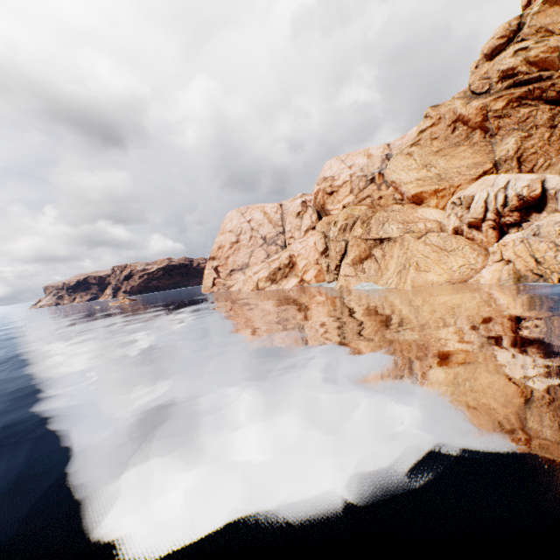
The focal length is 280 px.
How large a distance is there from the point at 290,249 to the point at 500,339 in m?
57.4

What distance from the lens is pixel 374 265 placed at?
47750 mm

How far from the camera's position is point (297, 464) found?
333 inches

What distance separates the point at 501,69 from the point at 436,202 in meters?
18.4

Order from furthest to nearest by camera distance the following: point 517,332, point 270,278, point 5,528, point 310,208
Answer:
1. point 310,208
2. point 270,278
3. point 517,332
4. point 5,528

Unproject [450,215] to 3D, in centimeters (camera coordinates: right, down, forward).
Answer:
(2671, -1009, 4394)

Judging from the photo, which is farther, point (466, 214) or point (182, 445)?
point (466, 214)

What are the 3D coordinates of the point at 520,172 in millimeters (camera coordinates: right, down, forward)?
(33374, -14894, 38906)

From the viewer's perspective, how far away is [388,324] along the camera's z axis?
73.4 feet

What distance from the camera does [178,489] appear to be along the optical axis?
813 centimetres

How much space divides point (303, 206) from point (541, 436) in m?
74.5

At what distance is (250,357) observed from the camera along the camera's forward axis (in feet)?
62.0

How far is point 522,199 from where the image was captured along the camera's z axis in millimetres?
35094

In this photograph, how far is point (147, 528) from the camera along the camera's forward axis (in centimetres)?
700

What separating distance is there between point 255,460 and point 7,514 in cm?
725

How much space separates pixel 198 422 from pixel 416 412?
8.56m

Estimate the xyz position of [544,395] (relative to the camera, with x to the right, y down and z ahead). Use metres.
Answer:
(9.60, 4.17, 10.16)

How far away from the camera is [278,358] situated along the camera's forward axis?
18.0m

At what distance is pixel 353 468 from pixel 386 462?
0.95m

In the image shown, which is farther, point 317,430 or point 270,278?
point 270,278

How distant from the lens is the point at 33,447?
11500 millimetres

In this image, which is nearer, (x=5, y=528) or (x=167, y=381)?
(x=5, y=528)

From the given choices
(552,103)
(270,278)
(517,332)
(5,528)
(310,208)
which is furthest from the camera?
(310,208)
